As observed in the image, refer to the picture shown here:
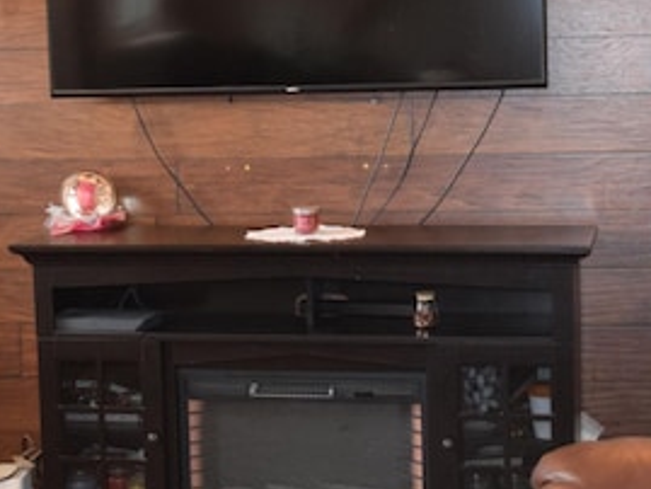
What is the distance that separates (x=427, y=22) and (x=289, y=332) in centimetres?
88

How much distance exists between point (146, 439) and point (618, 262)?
1327 mm

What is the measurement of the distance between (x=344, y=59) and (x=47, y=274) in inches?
37.7

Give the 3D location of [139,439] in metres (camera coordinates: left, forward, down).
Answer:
(0.48, 4.43, 0.50)

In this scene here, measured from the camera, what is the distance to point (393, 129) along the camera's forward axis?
457 centimetres

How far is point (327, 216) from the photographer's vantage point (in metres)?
4.64

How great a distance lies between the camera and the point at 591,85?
4.46 m

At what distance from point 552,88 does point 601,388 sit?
819 millimetres

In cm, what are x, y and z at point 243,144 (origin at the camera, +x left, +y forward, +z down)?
(23, 465, -28)

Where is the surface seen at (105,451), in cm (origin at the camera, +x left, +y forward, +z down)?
(57, 444, 54)

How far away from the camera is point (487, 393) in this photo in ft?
13.9

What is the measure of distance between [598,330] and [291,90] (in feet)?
3.43

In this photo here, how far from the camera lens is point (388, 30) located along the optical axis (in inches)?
174

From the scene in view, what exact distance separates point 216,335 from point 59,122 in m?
0.83

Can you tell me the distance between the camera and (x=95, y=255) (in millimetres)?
4355

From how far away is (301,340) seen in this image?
430cm

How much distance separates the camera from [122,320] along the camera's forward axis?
4425mm

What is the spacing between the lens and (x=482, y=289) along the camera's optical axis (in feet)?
14.8
